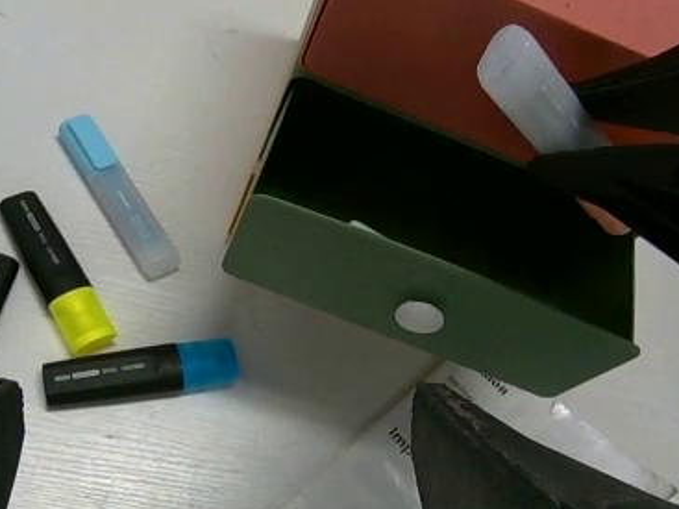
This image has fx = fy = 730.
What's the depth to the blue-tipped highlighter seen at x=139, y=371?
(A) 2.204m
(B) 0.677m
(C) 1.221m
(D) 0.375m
D
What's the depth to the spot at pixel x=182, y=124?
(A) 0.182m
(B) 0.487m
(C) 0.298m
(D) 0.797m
B
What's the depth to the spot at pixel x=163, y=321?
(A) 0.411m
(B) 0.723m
A
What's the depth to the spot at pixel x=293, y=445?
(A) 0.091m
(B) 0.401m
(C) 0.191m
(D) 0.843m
B
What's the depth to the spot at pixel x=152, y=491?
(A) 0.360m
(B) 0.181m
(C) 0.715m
A
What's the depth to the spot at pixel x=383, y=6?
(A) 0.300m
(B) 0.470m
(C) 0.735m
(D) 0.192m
A
